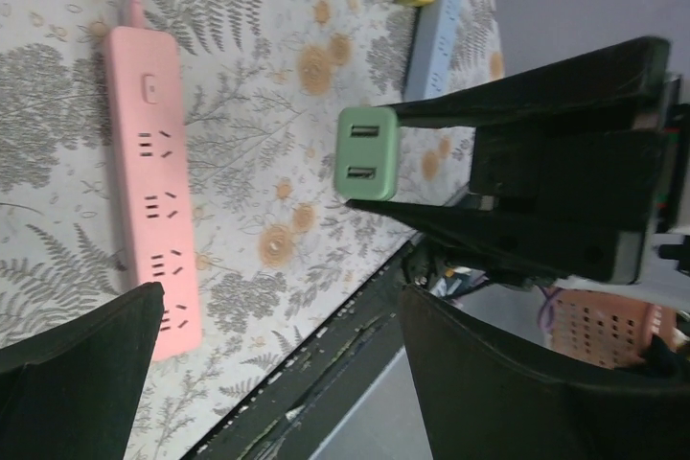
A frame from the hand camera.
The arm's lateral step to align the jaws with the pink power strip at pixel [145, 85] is 0.091 m left.
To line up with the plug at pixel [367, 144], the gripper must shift right.
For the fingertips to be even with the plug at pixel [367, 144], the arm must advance 0.065 m.
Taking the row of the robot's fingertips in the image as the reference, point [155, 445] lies below it.
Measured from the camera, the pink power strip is 0.269 m away.
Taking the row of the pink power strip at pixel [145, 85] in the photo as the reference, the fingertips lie below it.
